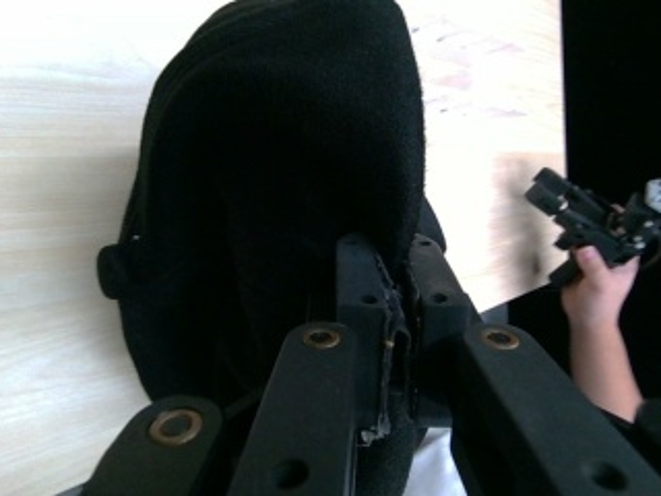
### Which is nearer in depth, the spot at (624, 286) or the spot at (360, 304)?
The spot at (360, 304) is the nearer one.

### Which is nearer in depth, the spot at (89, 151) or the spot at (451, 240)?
The spot at (89, 151) is the nearer one.

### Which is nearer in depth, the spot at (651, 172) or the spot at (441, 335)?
The spot at (441, 335) is the nearer one.

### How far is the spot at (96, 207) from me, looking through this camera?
That's 0.262 metres.

